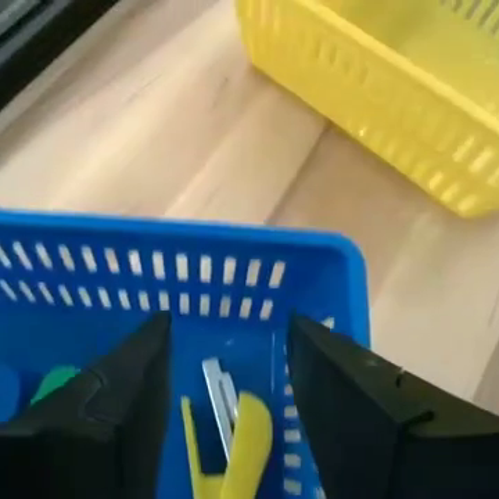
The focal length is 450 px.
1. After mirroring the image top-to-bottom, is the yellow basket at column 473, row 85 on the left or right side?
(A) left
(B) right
(B)
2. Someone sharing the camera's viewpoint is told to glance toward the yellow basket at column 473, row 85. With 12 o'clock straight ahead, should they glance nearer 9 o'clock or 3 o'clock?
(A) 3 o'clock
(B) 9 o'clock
(A)
